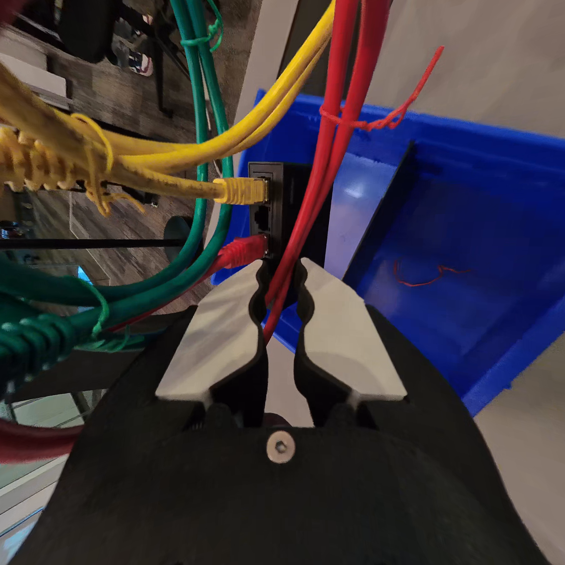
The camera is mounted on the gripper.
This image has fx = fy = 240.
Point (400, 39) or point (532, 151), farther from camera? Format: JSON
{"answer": "point (400, 39)"}
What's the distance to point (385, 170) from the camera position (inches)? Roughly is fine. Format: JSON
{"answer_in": 10}
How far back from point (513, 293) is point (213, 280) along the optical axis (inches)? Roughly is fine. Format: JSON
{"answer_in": 3}
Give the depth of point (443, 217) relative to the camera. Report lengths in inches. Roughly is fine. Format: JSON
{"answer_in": 9}
